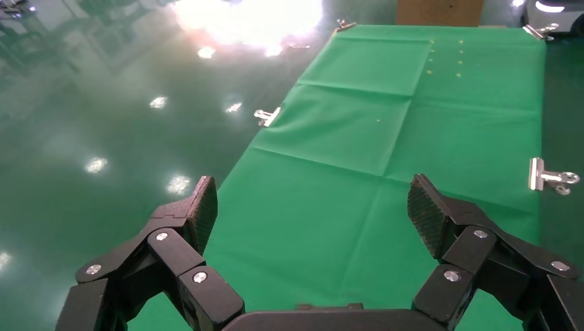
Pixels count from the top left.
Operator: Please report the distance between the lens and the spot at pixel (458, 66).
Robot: Somewhere near 74.5 centimetres.
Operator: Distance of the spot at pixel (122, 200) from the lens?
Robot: Depth: 66.1 centimetres.
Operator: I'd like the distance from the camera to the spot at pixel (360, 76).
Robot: 79.4 centimetres or so.
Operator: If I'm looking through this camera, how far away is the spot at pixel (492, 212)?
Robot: That's 50.9 centimetres.
